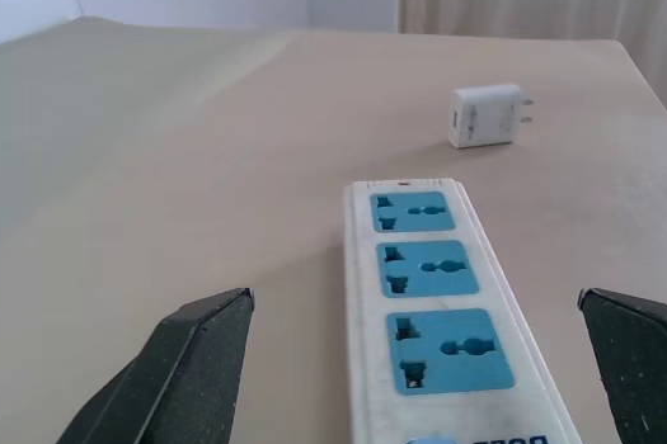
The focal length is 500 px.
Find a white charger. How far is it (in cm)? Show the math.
Location: (487, 116)
Edges: (450, 117), (520, 117)
Size in pixels = 520 − 450 = 70 px
Actual size ≈ 4.9 cm
Depth = focal length × actual size / size in pixels = 500 × 4.9 / 70 = 35.0 cm
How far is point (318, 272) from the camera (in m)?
0.231
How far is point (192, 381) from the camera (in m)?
0.072
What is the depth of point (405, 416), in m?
0.119
